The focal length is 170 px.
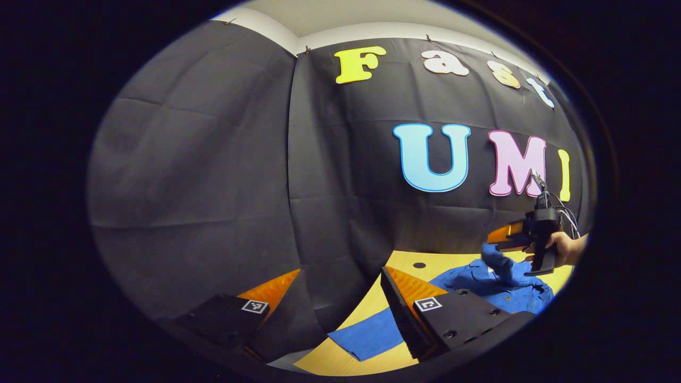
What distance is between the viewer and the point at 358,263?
0.860 m

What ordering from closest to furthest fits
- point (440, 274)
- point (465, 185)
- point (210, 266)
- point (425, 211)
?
point (210, 266) < point (440, 274) < point (465, 185) < point (425, 211)

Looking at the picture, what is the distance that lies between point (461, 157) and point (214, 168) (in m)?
0.905

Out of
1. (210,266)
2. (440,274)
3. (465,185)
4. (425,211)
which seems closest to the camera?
(210,266)

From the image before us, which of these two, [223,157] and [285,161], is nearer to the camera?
[223,157]

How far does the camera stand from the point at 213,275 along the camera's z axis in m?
0.378

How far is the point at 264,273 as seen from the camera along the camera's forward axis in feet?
1.808

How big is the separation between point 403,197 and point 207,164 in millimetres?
762

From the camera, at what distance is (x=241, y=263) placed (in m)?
0.483

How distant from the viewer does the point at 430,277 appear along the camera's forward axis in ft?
1.599

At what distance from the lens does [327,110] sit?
0.735 m

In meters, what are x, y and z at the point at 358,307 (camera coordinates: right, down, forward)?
(0.051, 0.359, 0.379)

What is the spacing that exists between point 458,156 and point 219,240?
94.2cm

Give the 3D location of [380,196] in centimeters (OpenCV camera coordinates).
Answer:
(17.8, 0.9, 74.5)

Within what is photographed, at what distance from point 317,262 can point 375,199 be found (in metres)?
0.448

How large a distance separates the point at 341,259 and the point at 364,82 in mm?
1009

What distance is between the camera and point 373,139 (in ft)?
2.289

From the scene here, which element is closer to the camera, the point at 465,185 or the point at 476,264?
the point at 476,264

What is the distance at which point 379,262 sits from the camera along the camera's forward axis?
82.6 centimetres

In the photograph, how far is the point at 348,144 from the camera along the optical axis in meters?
0.752

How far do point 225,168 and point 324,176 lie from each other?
17.26 inches

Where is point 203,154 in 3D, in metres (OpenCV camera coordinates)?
(-0.430, -0.143, 0.389)
